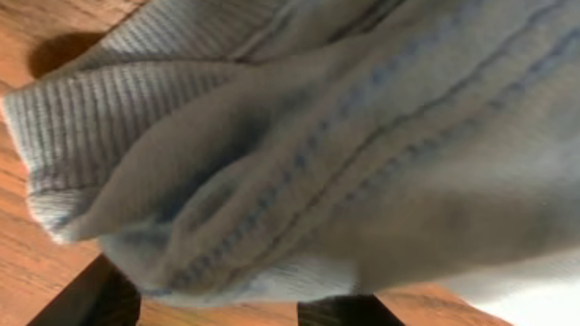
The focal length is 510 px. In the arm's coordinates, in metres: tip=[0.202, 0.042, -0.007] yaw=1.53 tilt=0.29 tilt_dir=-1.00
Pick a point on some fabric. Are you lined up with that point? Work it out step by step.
Fabric: pixel (402, 101)
Where the gripper would land: (225, 246)
Gap right in the image ~ 0.024 m
Gap up in the image ~ 0.044 m
Image right, in the arm's axes = (cos(yaw), sin(yaw)) = (cos(1.53), sin(1.53)) = (0.041, 0.999)
Image up, in the arm's axes = (-sin(yaw), cos(yaw)) = (-0.999, 0.041)
Move = gap right * image right + gap up * image up = 0.024 * (0.041, 0.999) + 0.044 * (-0.999, 0.041) = (-0.043, 0.026) m
Goal = tip + move = (0.202, 0.042) + (-0.043, 0.026) = (0.159, 0.068) m
Length of the move = sqrt((-0.043)**2 + 0.026**2) = 0.050 m
Lined up (within 0.02 m)? 0.050 >= 0.02, so no
